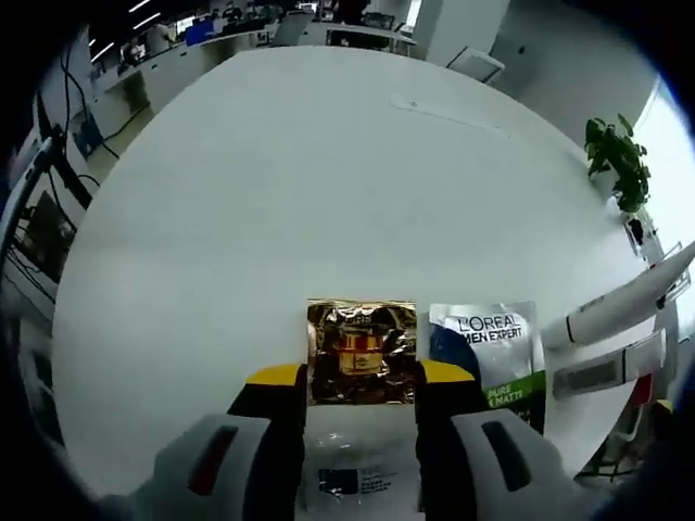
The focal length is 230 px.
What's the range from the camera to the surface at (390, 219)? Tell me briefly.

7.2 inches, roughly.

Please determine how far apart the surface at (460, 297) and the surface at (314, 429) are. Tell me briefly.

5.3 inches

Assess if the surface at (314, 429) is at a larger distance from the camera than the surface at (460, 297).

No

